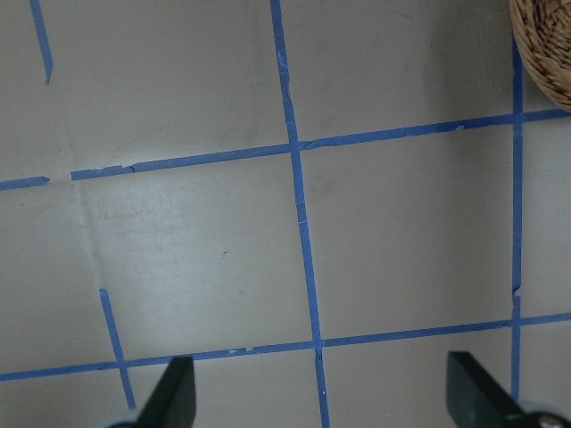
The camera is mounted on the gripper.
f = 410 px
Please give the horizontal and the vertical move that line up the jaws with the basket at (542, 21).
Right: 23.0 centimeters / up: 21.8 centimeters.
how far do I still have to push forward to be even with the basket
About 26.0 centimeters.
